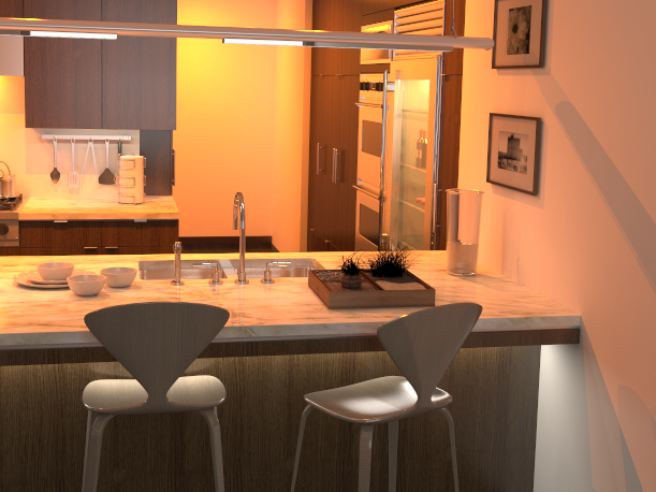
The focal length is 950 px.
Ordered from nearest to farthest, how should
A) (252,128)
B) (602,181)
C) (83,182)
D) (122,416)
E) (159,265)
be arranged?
(602,181) → (122,416) → (159,265) → (83,182) → (252,128)

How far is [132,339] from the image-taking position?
9.28 ft

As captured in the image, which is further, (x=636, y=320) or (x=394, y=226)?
(x=394, y=226)

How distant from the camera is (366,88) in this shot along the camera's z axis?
622cm

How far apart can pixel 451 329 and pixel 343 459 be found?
897mm

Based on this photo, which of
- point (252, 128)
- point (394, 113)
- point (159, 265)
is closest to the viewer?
point (159, 265)

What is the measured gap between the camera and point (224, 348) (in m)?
3.06

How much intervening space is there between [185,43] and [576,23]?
672 cm

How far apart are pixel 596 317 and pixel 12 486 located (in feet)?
6.76

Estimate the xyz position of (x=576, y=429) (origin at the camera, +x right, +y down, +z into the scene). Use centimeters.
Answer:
(87, 64, 337)

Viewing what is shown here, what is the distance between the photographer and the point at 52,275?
3.57 m

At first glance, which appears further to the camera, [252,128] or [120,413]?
[252,128]

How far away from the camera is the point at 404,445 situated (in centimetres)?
359

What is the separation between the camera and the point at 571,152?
335 cm

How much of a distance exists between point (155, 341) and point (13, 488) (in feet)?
2.98

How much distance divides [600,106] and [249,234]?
23.1ft

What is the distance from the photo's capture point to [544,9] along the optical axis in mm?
3507

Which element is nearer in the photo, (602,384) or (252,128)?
(602,384)

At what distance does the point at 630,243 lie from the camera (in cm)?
298

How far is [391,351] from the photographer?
2.82 meters

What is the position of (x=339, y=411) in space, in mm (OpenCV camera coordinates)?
(37, 516, 3001)

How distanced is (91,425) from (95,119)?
2.89 metres

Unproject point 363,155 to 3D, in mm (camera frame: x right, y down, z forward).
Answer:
(239, -611, 6380)
